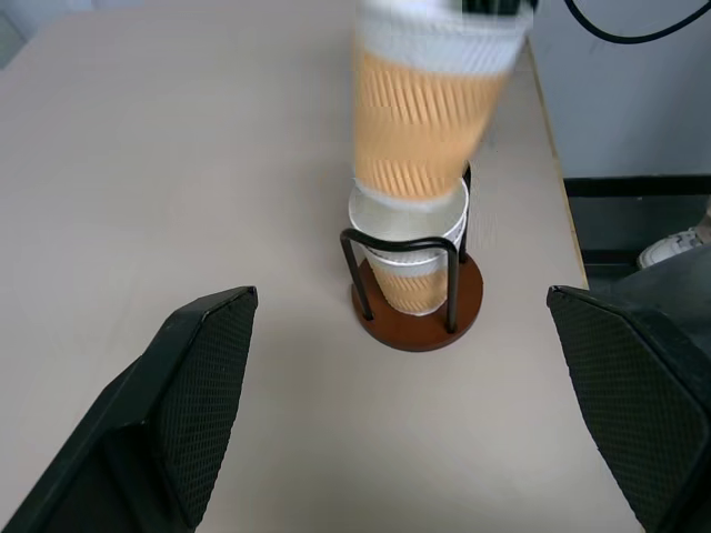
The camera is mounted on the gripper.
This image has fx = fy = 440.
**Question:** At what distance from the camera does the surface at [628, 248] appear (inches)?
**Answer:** 40.9 inches.

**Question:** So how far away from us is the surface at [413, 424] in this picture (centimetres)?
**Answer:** 30.4 centimetres.

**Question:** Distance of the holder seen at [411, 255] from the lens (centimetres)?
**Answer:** 25.3 centimetres.

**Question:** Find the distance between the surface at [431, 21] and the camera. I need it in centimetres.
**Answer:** 14.8 centimetres.

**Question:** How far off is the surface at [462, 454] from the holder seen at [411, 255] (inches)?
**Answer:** 5.6 inches.

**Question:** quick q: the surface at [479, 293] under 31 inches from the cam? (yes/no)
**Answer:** Yes.

